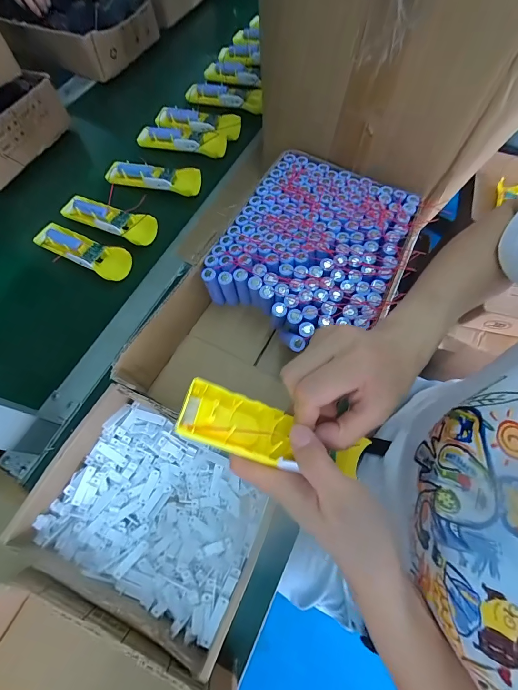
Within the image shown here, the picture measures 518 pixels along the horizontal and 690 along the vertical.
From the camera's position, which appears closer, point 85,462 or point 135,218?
point 85,462

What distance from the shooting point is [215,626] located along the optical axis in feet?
0.946

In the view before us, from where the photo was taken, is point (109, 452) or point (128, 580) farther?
point (109, 452)

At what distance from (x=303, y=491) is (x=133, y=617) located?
19.3cm

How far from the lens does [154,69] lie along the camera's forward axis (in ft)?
2.346

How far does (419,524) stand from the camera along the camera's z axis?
268 millimetres

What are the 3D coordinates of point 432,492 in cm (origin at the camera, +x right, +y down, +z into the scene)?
(13.9, 11.8, 25.6)

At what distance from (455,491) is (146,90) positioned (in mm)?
918

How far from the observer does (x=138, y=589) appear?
30.6 centimetres

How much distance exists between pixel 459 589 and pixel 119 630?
258mm

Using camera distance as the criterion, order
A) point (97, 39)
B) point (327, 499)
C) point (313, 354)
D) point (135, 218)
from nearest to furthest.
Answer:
point (327, 499) → point (313, 354) → point (135, 218) → point (97, 39)

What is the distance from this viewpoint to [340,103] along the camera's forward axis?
1.348ft

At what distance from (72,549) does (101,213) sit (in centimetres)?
44.5

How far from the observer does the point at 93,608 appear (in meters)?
0.266

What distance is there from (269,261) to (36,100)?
0.506 meters

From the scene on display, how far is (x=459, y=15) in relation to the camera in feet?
1.006

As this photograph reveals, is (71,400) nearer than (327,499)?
No

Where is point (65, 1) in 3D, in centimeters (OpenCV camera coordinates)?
(-39.2, -69.7, 65.0)

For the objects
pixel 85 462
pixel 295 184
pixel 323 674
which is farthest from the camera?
pixel 323 674

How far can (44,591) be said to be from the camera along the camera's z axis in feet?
0.850

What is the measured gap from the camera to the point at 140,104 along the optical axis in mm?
708

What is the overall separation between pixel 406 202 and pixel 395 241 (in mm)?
70

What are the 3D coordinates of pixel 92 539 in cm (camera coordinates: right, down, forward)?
(-16.6, 19.4, 31.9)
